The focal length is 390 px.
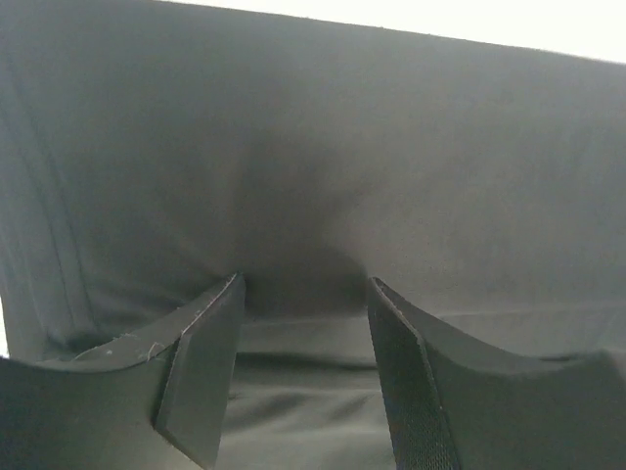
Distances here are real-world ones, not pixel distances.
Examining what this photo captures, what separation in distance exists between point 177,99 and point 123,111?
0.02 metres

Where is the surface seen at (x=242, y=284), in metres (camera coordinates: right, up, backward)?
(-0.024, -0.018, -0.148)

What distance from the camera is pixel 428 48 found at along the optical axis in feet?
0.41

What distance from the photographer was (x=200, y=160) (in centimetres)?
12.9

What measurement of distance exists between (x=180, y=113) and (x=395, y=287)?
0.11 meters

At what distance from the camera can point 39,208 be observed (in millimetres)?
127

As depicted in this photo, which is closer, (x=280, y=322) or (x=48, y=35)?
(x=48, y=35)

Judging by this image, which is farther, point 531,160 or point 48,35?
point 531,160

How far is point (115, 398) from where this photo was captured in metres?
0.05

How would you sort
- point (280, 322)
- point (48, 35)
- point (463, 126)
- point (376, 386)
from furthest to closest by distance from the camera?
point (376, 386), point (280, 322), point (463, 126), point (48, 35)

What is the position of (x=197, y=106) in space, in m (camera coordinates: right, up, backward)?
(-0.034, 0.042, -0.121)

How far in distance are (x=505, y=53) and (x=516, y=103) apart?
0.02 metres

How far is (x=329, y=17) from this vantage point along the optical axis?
0.380ft

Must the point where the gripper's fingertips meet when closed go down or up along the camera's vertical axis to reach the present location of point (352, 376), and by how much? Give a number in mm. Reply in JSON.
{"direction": "down", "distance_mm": 46}

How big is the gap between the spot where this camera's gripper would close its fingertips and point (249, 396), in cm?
6.2

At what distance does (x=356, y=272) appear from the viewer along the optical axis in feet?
0.51

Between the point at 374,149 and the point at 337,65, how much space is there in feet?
0.10

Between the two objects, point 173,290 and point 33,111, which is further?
point 173,290

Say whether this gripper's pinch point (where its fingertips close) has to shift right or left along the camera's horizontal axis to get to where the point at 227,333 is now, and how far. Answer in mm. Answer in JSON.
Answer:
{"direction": "left", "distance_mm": 24}

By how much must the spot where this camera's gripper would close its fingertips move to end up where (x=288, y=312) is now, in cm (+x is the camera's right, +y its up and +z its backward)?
(-0.6, -1.3, -1.0)

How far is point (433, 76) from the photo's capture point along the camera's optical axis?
12.8 centimetres

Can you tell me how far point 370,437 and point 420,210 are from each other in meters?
0.13

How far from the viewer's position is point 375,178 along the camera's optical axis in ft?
0.46

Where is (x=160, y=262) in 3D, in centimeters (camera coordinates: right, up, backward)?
(-5.3, -0.9, -14.2)

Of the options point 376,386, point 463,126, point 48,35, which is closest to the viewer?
point 48,35

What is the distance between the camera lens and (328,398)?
0.18m

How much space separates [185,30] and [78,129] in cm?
4.5
